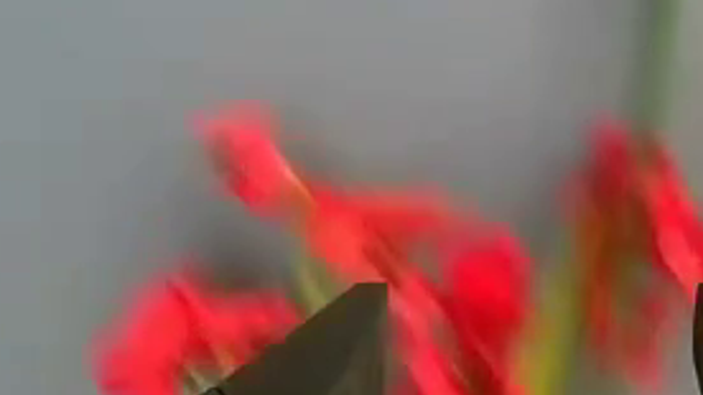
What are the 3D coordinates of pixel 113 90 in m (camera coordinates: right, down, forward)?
(-0.062, -0.029, 0.234)

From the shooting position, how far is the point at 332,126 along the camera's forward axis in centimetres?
22.0

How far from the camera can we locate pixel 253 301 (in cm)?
20.5

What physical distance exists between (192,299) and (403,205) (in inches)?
2.21

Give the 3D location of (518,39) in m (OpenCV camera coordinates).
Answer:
(0.044, -0.041, 0.210)

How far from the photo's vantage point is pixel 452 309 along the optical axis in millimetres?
190

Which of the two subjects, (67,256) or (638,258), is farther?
(67,256)

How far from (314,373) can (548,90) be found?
0.147 metres

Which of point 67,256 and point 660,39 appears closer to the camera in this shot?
point 660,39

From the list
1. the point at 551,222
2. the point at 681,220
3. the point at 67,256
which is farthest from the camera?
the point at 67,256

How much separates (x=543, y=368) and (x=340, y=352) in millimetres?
122

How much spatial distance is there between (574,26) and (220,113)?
96 mm

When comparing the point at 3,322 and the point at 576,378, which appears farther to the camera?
the point at 3,322

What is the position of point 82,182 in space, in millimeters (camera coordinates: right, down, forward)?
(-70, -4, 235)

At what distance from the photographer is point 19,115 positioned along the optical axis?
0.239m

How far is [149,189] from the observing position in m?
0.231

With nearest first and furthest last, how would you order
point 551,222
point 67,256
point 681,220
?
point 681,220
point 551,222
point 67,256

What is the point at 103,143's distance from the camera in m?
0.234

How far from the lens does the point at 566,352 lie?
0.197 m

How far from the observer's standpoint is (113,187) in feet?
0.764

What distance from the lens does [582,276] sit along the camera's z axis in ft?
0.646

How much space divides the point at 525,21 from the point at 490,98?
0.86 inches

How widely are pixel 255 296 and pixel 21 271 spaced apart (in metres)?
0.069
